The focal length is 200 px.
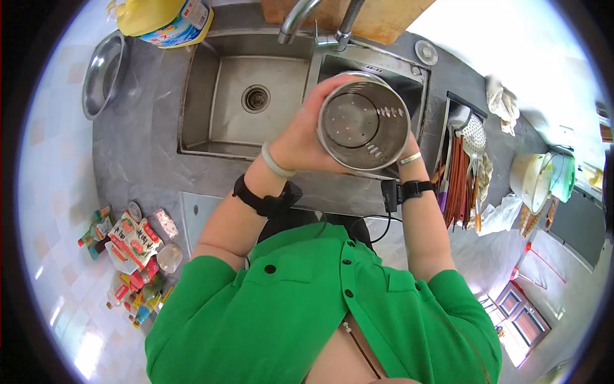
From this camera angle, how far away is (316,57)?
432 mm

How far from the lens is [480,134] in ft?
1.396

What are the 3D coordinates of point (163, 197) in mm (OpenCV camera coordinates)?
(-531, 10, 514)

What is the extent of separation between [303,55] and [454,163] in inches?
25.00

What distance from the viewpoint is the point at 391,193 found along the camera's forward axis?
15.33 inches

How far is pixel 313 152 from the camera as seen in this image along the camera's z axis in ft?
0.737

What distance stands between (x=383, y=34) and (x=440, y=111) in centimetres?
28.8

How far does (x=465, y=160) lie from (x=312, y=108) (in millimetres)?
510

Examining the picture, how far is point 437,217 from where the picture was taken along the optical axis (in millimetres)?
332

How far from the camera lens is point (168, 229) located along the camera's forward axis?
541 mm

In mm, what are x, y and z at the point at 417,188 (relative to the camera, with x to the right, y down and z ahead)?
(195, -11, 357)

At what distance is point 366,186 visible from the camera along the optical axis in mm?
549

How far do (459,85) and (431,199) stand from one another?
0.458 metres

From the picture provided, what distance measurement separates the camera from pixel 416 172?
14.81 inches

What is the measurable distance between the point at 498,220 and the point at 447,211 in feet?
1.723

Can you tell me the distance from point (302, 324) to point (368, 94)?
34.2cm

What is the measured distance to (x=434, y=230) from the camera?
0.317 m

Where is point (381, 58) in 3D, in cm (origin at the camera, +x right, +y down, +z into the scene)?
(17.7, -38.9, 44.5)
